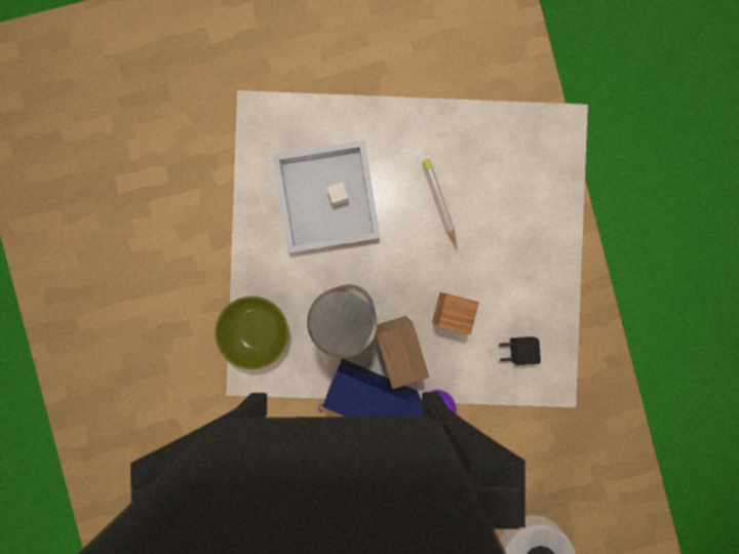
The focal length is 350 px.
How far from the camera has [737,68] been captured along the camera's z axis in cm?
132.9

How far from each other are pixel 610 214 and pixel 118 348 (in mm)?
1563

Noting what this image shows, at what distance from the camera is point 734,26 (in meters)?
1.328

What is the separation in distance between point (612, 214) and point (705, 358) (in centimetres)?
66.1

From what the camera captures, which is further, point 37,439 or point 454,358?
point 37,439

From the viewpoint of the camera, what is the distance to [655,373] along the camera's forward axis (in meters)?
1.330

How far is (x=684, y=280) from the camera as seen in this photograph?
1.329m

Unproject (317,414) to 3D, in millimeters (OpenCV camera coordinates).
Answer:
(-66, 176, 442)

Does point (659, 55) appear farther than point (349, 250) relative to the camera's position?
Yes

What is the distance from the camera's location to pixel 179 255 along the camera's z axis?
0.440 m

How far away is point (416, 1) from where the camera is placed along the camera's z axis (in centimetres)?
44.1

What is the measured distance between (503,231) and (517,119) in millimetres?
144

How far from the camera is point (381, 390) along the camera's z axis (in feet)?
1.245

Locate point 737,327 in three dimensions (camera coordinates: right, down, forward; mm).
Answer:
(1417, 196, 1331)

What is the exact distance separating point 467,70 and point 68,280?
0.575 metres

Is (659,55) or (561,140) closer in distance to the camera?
(561,140)

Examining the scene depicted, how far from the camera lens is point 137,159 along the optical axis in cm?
43.9

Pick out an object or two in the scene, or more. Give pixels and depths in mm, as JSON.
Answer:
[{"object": "pen", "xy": [439, 199], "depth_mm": 431}, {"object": "tray", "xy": [314, 200], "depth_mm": 437}, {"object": "cube", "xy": [338, 194], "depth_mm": 417}, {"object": "can", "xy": [342, 321], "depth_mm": 319}, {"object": "block", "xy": [401, 352], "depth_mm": 375}, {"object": "bowl", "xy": [251, 332], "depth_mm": 436}]
